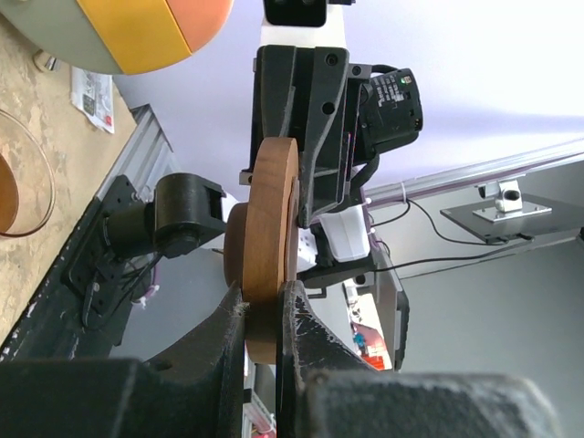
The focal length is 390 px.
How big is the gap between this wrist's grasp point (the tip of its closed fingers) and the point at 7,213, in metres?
0.184

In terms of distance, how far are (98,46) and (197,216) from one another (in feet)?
0.675

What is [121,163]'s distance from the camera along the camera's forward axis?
57.0 cm

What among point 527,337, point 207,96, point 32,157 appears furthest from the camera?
point 527,337

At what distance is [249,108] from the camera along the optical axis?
2.301 ft

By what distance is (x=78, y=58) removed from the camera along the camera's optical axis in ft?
1.382

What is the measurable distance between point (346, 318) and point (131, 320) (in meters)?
2.773

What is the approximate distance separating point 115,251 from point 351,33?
0.481m

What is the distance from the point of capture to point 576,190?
286.7 centimetres

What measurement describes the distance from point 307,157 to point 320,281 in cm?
42.0

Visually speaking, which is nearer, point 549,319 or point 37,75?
point 37,75

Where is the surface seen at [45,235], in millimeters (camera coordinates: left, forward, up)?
(250, 395, -17)

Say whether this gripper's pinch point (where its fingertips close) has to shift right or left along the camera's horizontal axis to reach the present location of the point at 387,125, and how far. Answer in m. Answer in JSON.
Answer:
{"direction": "right", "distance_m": 0.089}

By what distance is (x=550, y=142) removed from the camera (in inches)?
29.73

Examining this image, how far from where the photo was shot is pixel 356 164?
382 millimetres

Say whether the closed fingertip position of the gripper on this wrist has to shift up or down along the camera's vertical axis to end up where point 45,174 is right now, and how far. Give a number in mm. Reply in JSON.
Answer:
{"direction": "up", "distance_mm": 54}

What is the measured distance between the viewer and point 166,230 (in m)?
0.428

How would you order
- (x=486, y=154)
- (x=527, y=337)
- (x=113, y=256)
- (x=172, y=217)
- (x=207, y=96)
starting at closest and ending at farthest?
(x=172, y=217) < (x=113, y=256) < (x=207, y=96) < (x=486, y=154) < (x=527, y=337)

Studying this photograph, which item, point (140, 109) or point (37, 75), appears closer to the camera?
point (37, 75)

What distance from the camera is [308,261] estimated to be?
1.855 feet

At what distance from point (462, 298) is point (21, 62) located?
10.716 ft

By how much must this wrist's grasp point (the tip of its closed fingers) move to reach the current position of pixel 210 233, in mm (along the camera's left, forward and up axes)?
(86, 303, 10)

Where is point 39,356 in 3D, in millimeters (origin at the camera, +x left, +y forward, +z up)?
(228, 350, -124)

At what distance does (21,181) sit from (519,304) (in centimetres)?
337.0

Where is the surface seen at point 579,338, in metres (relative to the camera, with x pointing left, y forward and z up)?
(-1.977, 2.653, -0.817)

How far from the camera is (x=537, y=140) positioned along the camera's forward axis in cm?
75.3

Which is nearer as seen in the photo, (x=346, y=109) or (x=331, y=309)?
(x=346, y=109)
